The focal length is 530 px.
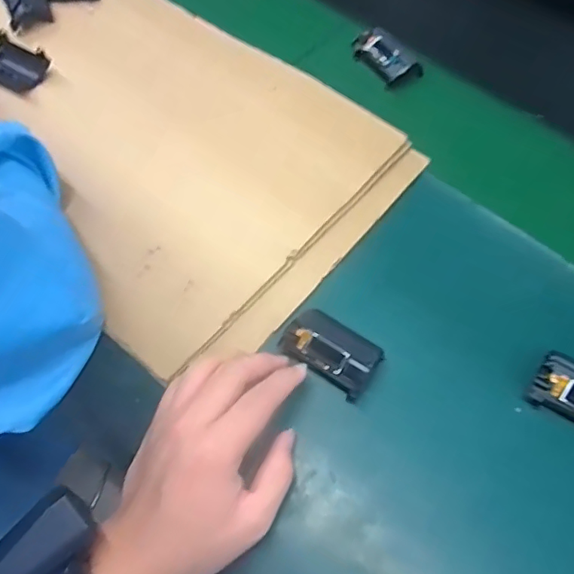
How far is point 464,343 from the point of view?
413 mm

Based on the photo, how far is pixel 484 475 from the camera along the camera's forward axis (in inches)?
14.87

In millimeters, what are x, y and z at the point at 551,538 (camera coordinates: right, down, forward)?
(182, 173, 358)

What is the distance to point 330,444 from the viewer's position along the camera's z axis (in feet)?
1.250

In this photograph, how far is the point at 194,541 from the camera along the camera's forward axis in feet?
1.042

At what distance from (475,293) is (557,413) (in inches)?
4.31

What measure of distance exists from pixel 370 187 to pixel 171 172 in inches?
7.25

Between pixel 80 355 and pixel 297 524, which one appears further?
pixel 80 355

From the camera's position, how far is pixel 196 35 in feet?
1.911

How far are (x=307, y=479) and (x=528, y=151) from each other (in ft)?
2.001

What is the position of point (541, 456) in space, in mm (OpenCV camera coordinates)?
(183, 122, 376)

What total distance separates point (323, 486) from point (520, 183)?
585 mm

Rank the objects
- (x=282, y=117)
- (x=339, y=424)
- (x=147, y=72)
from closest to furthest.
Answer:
(x=339, y=424)
(x=282, y=117)
(x=147, y=72)

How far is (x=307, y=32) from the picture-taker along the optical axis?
0.914 metres

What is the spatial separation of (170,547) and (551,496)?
260 millimetres

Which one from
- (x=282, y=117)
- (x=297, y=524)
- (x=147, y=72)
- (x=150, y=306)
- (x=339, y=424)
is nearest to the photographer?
(x=297, y=524)

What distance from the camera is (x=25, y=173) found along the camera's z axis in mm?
460

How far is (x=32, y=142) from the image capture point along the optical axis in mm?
460

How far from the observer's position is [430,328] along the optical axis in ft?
1.393

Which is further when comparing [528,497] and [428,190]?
[428,190]

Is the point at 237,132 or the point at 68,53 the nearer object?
the point at 237,132

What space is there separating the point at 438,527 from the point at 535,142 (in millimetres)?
595

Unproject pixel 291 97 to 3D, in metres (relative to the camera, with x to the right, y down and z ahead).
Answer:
(0.005, -0.183, 0.521)
